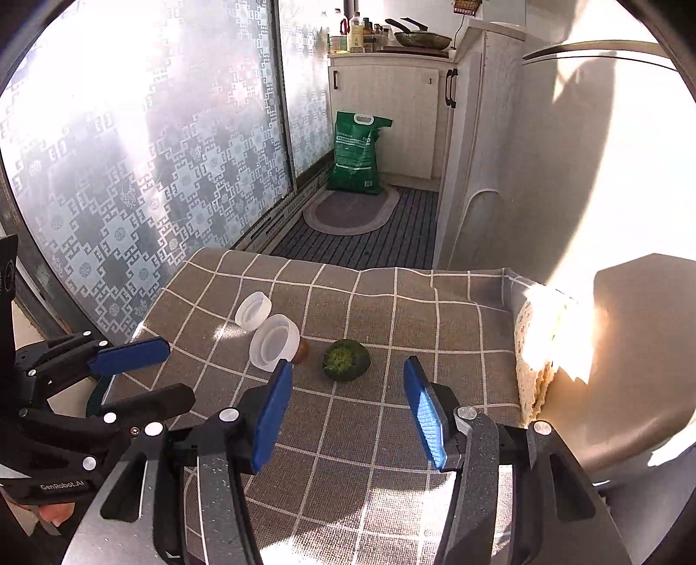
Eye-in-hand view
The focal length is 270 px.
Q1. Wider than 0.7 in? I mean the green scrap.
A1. yes

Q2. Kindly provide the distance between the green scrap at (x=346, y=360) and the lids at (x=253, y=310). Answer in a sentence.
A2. I'd say 3.4 in.

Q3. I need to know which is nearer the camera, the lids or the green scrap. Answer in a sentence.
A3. The green scrap is in front.

